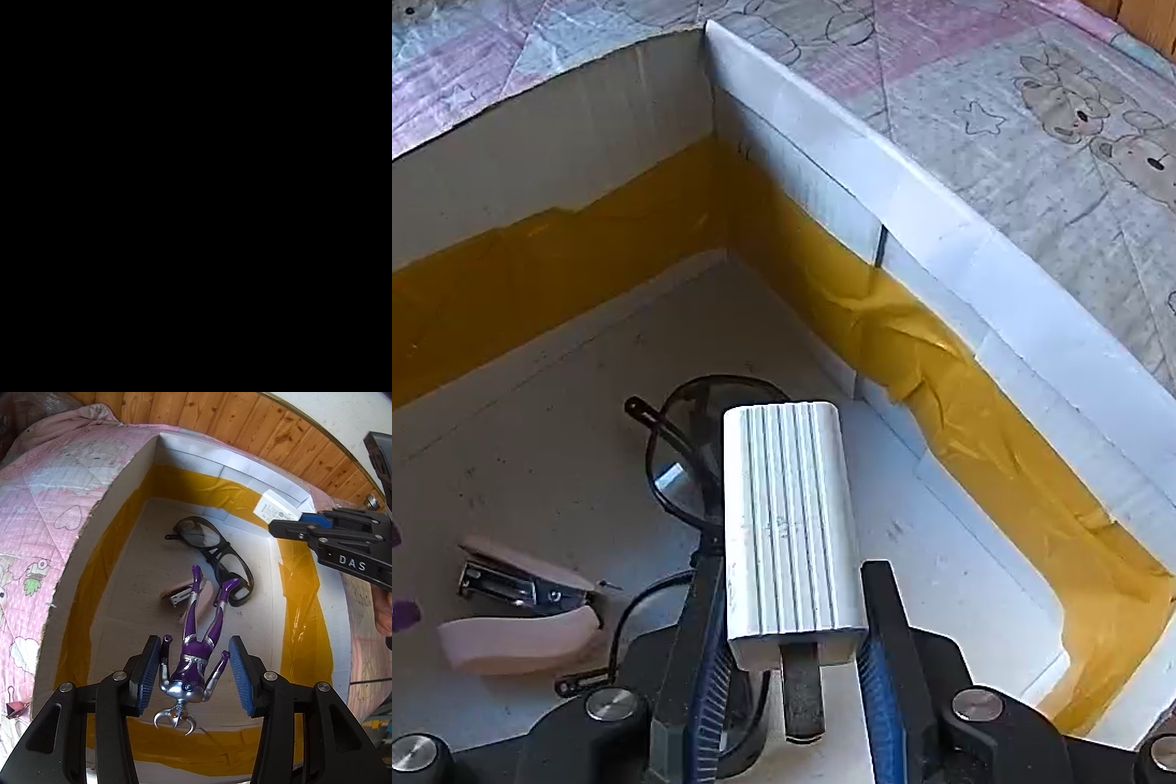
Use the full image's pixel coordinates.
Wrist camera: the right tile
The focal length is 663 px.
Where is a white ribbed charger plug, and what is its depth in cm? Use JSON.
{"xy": [788, 530], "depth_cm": 10.6}
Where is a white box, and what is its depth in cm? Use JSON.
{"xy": [1008, 282], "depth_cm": 14.6}
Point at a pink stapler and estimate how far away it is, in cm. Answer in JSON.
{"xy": [524, 594], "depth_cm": 20.3}
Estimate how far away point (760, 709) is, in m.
0.198
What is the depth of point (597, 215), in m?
0.225
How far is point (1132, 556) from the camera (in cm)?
15.8
